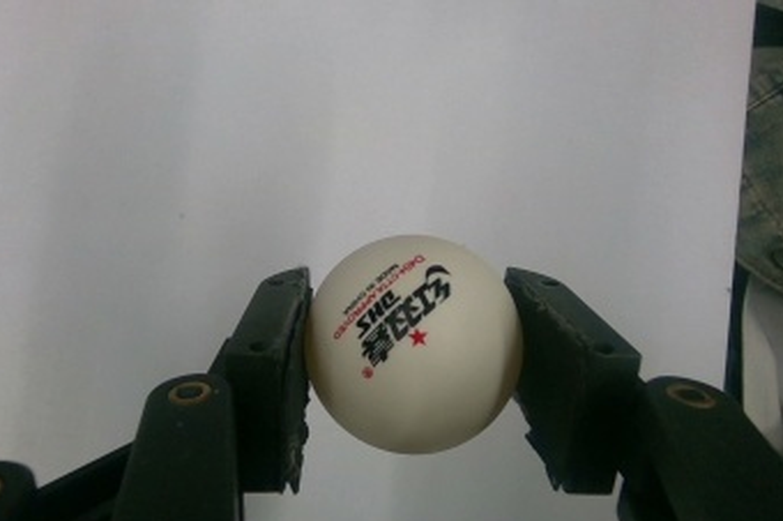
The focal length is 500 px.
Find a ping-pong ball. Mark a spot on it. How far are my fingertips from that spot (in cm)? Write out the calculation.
Where the fingertips would meet: at (406, 310), depth ≈ 11.4 cm
Ping-pong ball: at (413, 328), depth ≈ 6.7 cm
Ahead = object depth - fingertip depth = 6.7 - 11.4 = -4.7 cm
Right of the fingertips ≈ -0.3 cm
Down from the fingertips ≈ -0.1 cm
Total distance = √(ahead² + right² + down²) = √((-4.7)² + (-0.3)² + (-0.1)²) = 4.7 cm
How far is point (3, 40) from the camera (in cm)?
21.9
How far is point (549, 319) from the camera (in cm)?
7.9
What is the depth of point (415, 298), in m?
0.069
